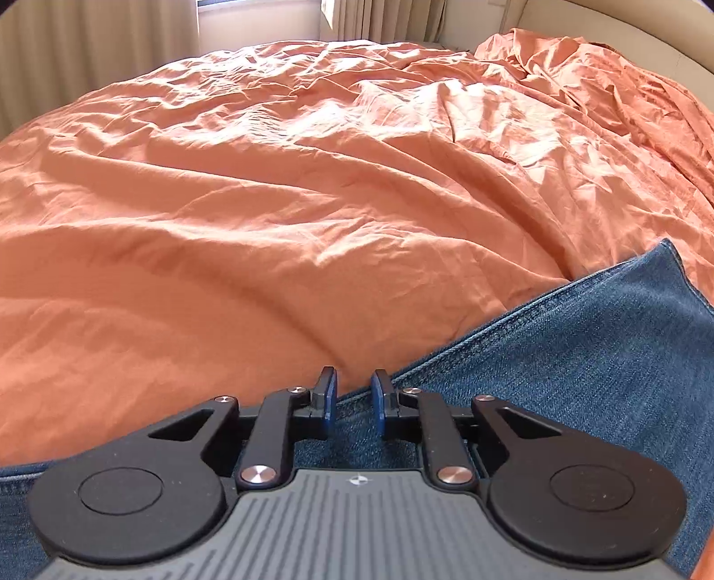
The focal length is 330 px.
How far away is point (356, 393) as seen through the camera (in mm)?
140

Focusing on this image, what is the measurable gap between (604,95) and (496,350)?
783 millimetres

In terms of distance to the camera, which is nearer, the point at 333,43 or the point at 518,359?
the point at 518,359

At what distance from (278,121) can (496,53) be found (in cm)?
88.4

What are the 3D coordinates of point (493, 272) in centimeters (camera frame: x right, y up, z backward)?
(8.2, 1.1, -19.4)

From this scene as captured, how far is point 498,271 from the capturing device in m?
0.196

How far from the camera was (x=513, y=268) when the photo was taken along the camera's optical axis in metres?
0.196

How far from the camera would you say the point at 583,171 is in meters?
0.318

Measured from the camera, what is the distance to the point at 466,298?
0.596ft

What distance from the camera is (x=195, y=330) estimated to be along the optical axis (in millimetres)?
158

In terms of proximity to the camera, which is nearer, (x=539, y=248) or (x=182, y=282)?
(x=182, y=282)

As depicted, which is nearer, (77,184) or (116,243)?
(116,243)

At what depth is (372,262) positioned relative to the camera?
187 millimetres

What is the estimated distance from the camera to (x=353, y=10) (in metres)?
1.107

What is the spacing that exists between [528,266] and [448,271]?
66 millimetres

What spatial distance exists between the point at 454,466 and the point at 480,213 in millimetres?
201

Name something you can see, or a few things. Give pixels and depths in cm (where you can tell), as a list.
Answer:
- orange bedsheet (312, 201): 22.4 cm
- beige headboard (626, 35)

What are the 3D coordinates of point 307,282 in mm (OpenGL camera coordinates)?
(-26, 4, -178)
